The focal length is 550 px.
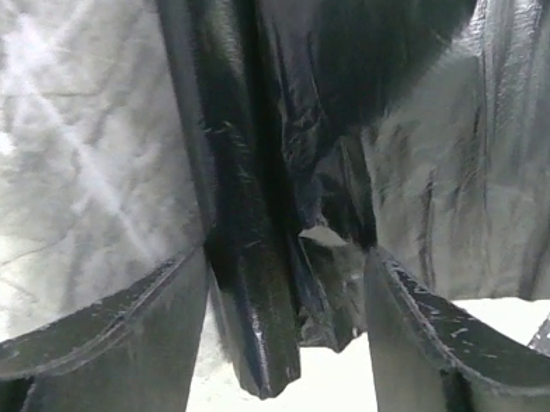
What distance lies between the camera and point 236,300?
0.485ft

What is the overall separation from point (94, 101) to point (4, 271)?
4.4cm

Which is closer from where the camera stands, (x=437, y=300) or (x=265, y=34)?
(x=437, y=300)

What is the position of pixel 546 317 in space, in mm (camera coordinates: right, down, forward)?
(140, 57, 275)

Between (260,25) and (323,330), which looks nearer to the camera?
(260,25)

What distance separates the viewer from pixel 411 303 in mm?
100

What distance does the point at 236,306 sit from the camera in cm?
14.9

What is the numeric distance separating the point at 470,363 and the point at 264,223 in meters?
0.077

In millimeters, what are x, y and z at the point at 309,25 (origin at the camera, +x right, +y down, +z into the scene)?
(8, -44, 132)

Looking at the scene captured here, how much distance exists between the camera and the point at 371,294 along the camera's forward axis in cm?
12.6

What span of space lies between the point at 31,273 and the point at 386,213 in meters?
0.091

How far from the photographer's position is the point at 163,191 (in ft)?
0.466

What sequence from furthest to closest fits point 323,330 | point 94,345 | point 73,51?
point 323,330, point 73,51, point 94,345

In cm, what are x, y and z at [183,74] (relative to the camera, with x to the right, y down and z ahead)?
(-2.1, -3.0, 12.5)

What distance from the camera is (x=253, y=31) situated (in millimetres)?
127

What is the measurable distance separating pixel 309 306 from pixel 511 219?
0.212 ft

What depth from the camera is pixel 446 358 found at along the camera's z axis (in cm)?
7.5

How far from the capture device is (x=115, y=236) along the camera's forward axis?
0.460 feet

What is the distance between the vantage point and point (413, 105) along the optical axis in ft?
0.462

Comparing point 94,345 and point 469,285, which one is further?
point 469,285

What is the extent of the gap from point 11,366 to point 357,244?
100 millimetres

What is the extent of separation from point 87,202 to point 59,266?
1.8 cm

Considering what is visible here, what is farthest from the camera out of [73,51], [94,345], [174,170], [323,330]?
[323,330]
